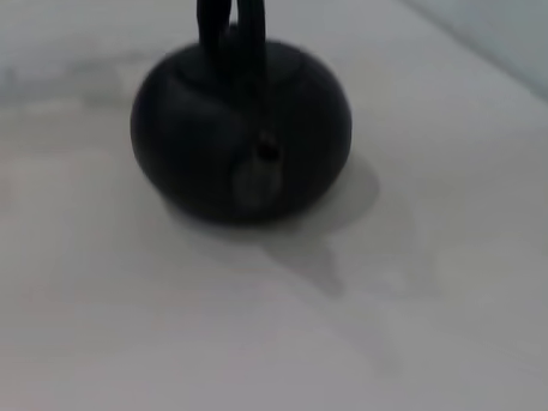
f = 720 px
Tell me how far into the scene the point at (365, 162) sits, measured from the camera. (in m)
about 0.482 m

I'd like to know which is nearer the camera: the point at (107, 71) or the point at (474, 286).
the point at (474, 286)

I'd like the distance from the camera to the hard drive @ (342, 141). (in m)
not found

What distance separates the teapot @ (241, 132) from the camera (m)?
about 0.378 m

